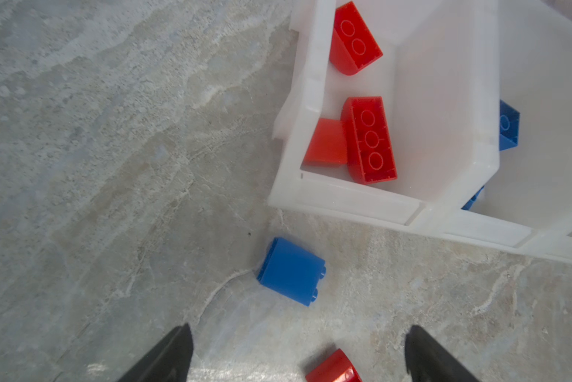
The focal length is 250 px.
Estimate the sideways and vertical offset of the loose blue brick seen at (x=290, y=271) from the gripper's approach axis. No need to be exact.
It's 1 centimetre left and 3 centimetres down.
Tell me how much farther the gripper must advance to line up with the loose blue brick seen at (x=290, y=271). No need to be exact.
7 centimetres along the approach axis.
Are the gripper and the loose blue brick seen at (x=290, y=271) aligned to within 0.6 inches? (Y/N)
N.
